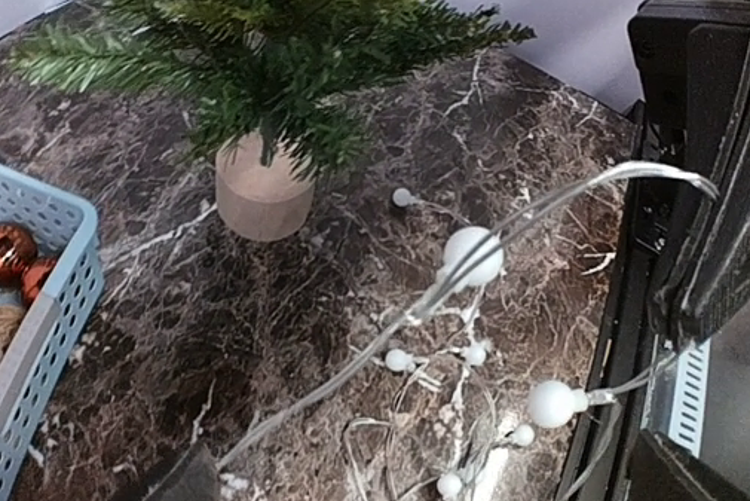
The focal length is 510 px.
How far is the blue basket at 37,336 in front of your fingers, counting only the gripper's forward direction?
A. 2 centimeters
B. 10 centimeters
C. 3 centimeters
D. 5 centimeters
B.
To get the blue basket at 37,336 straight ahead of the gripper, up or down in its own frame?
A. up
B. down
B.
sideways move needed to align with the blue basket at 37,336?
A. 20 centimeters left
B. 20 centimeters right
A.
